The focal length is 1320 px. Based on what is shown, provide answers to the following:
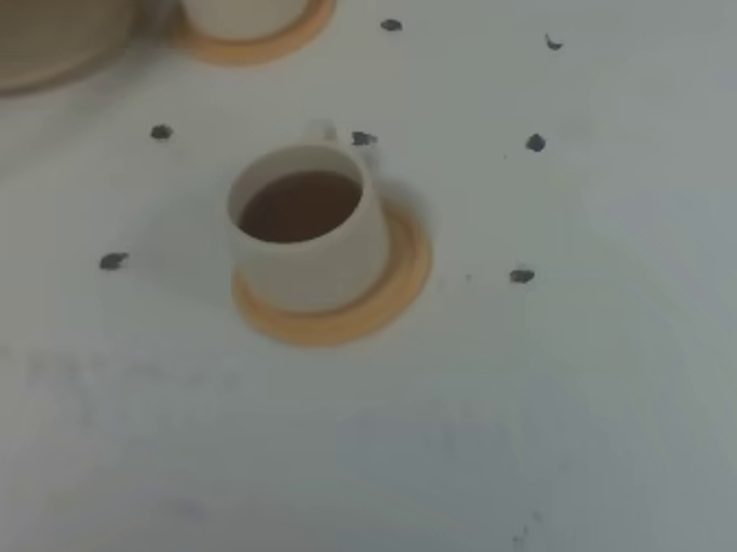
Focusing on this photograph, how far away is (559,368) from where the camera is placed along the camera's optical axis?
0.448m

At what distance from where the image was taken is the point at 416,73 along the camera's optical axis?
56.5 centimetres

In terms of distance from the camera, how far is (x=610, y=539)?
0.400 m

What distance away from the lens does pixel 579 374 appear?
0.444 m

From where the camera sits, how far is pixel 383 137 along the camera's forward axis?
21.32 inches

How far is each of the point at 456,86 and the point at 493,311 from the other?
0.411 ft

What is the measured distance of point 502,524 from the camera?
1.347 ft

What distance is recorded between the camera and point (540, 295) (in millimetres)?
471

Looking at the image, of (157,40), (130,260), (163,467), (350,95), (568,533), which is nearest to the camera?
(568,533)

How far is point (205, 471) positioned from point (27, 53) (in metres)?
0.240

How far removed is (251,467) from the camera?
1.455 feet

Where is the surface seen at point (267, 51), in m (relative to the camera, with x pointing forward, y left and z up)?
(0.586, 0.044, 0.098)

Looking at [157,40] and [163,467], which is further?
[157,40]

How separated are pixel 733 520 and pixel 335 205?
0.585 feet

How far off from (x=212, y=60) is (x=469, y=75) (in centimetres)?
11.6

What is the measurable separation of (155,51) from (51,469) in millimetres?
221

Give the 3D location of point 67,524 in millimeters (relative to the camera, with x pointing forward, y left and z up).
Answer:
(442, 98, -81)

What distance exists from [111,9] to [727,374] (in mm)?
328

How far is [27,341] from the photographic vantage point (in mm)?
500

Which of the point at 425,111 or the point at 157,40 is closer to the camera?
the point at 425,111

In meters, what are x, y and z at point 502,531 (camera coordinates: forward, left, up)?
(0.409, -0.042, -0.079)

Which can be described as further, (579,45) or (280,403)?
(579,45)

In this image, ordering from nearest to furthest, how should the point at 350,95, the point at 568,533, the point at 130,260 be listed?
the point at 568,533
the point at 130,260
the point at 350,95
